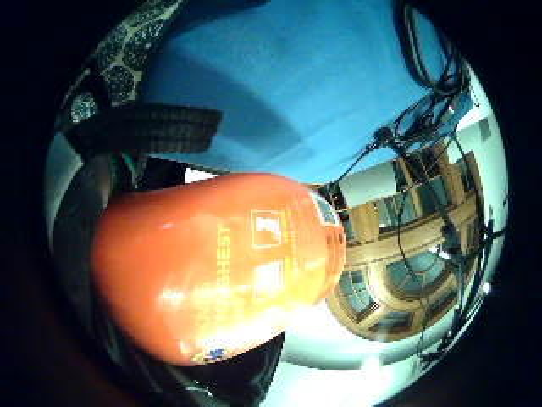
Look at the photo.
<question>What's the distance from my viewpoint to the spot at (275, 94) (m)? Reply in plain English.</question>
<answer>Seen from the camera, the spot at (275, 94) lies at a depth of 0.085 metres.</answer>
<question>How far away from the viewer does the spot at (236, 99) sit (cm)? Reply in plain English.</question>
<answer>The distance from the camera to the spot at (236, 99) is 8.2 centimetres.</answer>
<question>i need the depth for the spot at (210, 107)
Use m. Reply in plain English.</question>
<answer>Seen from the camera, the spot at (210, 107) lies at a depth of 0.082 metres.</answer>
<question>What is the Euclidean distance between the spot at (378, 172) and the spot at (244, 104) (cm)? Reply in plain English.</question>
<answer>The spot at (244, 104) lies at a distance from the spot at (378, 172) of about 108.8 centimetres.</answer>
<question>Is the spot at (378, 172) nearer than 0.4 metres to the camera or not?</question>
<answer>no</answer>
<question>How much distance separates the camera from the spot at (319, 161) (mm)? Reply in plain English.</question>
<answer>The spot at (319, 161) sits 232 millimetres from the camera.</answer>
